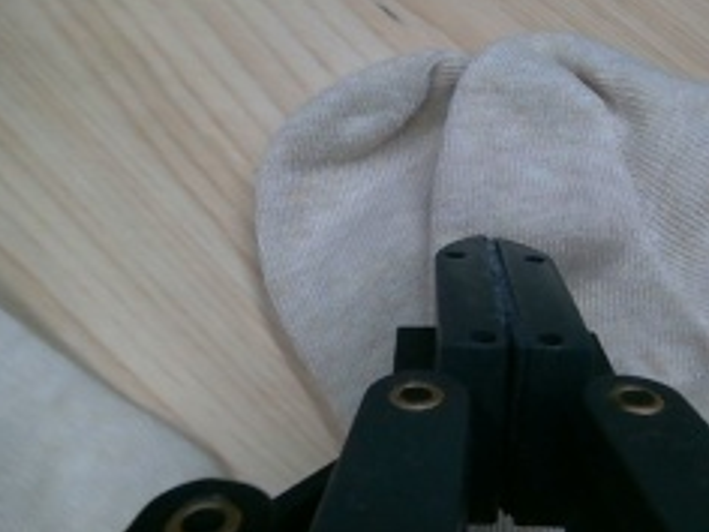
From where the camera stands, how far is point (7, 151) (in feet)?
0.43

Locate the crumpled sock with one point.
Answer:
(638, 169)

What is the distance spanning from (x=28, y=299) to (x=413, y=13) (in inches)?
3.92

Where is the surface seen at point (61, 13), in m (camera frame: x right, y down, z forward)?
(-0.062, -0.054, 0.149)

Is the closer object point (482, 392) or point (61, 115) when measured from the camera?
point (482, 392)

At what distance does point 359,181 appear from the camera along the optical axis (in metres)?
0.11

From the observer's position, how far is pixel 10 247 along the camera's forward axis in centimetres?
12.3

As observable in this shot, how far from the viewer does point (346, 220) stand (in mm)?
107

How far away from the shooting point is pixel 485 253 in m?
0.10

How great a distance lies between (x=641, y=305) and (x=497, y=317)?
31mm

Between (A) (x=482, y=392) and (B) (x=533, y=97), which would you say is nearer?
(A) (x=482, y=392)

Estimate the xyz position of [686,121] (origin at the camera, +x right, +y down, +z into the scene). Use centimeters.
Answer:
(6.6, -2.9, 12.2)

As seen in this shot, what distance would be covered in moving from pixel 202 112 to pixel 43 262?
0.137 feet

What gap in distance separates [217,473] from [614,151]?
8.5 cm

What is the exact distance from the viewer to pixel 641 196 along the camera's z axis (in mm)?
115

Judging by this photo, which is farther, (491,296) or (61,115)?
(61,115)

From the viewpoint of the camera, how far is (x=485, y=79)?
0.378ft

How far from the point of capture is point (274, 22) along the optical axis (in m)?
0.15
